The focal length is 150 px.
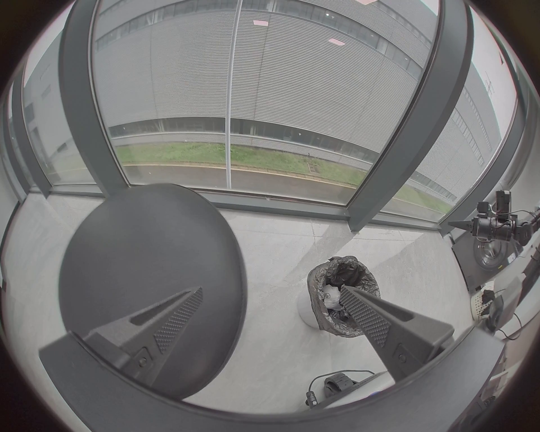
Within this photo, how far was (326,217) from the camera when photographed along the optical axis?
82.8 cm

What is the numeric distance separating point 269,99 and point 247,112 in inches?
3.61

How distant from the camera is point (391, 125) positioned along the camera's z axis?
45.1 centimetres

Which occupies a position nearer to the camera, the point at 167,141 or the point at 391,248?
the point at 167,141

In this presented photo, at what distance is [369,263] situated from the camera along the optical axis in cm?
69.8

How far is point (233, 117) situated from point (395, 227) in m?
1.280

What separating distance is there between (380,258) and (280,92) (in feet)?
3.204

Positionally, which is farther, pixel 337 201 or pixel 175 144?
pixel 337 201

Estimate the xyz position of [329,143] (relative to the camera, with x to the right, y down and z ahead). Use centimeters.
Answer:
(25.0, -31.0, 55.1)

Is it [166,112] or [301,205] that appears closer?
[166,112]

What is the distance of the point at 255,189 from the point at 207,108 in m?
0.443

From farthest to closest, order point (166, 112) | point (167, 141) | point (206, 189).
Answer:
point (206, 189)
point (167, 141)
point (166, 112)

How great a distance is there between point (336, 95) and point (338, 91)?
1.6 centimetres

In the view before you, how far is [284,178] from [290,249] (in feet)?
1.144

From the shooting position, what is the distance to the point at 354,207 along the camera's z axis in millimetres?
789

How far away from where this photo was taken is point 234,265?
0.556 ft

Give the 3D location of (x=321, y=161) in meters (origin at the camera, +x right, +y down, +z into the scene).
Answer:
(0.238, -0.255, 0.627)

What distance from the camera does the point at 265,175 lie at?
69.5 centimetres

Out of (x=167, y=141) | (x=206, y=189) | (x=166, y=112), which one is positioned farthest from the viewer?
(x=206, y=189)

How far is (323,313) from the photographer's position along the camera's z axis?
1.034ft

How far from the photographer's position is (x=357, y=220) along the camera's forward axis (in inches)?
29.78

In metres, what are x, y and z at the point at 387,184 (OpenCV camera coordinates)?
(0.544, -0.147, 0.555)

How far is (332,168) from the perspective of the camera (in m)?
0.656
